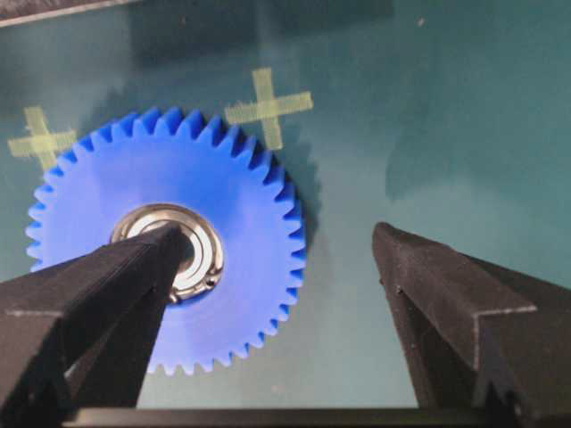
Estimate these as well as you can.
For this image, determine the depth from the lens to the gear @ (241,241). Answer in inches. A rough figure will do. 7 inches
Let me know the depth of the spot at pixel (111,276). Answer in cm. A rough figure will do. 11 centimeters
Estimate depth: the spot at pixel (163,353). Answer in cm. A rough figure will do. 19 centimeters
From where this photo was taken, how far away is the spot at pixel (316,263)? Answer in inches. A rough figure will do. 8 inches
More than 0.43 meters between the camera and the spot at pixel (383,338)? no
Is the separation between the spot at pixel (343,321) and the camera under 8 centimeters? no
